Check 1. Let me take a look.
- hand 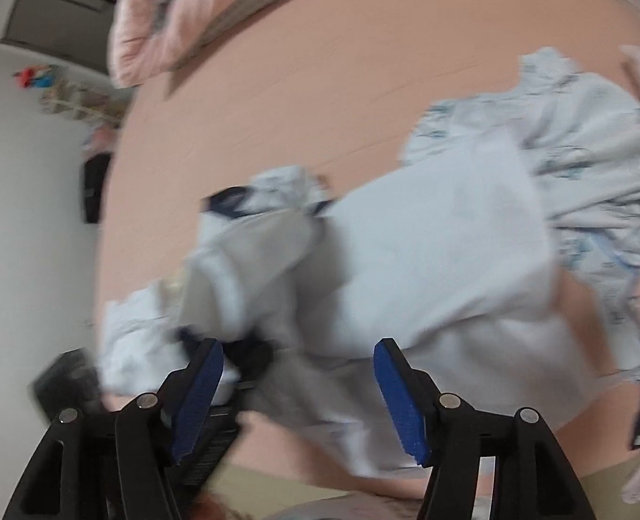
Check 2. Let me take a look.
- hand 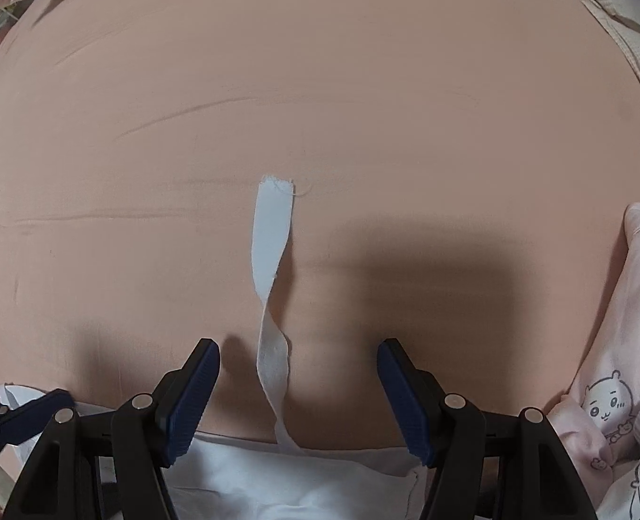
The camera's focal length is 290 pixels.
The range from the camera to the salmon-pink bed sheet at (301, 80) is 14 cm.
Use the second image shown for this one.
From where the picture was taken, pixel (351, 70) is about 14 cm away.
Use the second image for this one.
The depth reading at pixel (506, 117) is 13 cm.
